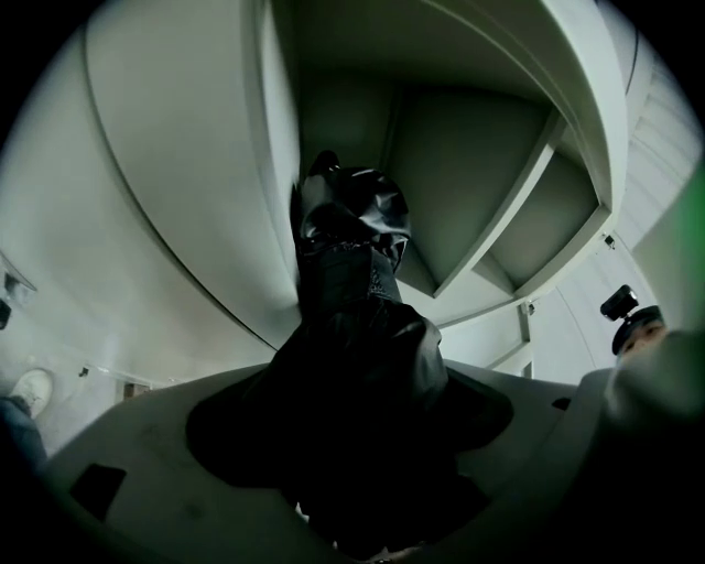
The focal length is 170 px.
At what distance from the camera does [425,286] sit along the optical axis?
258 millimetres

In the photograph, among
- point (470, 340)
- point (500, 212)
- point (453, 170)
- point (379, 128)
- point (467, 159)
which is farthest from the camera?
point (379, 128)

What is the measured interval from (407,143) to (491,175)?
220 mm

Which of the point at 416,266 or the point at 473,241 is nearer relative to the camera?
the point at 473,241

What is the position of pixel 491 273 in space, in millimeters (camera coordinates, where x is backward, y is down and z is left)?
(-306, -16, -304)

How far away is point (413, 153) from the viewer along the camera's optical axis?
0.25 meters

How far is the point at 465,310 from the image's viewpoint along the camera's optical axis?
249 mm

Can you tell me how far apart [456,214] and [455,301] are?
0.473 ft

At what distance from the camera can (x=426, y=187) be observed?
0.774ft

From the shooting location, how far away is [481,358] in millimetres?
225

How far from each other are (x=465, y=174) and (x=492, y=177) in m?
0.04

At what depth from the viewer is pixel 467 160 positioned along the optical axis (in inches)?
5.90

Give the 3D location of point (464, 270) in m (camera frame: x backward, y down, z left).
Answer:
(-0.190, -0.014, -0.141)

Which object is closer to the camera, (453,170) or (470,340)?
(453,170)

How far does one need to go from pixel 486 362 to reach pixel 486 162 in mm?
298

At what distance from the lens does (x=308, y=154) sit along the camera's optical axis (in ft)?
1.09

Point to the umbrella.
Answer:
[349, 286]

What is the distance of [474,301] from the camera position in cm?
26.1
